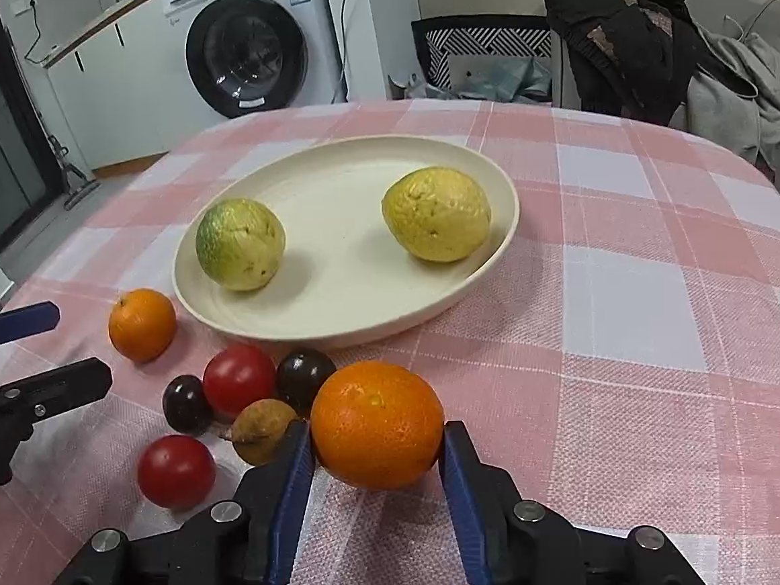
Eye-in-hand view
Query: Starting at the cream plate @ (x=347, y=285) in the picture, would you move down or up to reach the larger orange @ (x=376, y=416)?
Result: Down.
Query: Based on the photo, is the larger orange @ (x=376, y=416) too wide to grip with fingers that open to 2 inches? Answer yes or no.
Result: No.
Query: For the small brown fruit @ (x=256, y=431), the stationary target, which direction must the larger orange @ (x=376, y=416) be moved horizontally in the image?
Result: Left.
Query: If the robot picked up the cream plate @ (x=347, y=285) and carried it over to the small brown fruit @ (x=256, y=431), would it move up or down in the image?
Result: Down.
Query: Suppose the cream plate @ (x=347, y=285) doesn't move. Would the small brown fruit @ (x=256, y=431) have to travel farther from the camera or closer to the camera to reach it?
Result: Farther.
